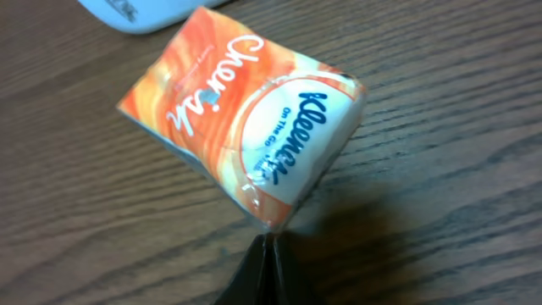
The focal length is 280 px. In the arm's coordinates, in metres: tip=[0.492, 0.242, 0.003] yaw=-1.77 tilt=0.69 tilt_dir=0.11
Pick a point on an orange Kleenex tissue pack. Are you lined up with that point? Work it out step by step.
Orange Kleenex tissue pack: at (249, 107)
Where the gripper would land, going straight down: (274, 248)
Gap right in the picture: about 0.000 m
Gap up in the picture: about 0.045 m
Picture right, in the arm's axes = (cos(yaw), sin(yaw)) = (cos(-1.77), sin(-1.77)) = (-0.198, -0.980)
Picture up, in the arm's axes = (-sin(yaw), cos(yaw)) = (0.980, -0.198)
Move = gap right * picture right + gap up * picture up = 0.000 * (-0.198, -0.980) + 0.045 * (0.980, -0.198) = (0.044, -0.009) m
Goal = tip + move = (0.492, 0.242) + (0.044, -0.009) = (0.536, 0.233) m
Distance to move = sqrt(0.044^2 + (-0.009)^2) = 0.045 m
Lined up (within 0.02 m)? 0.045 >= 0.02, so no
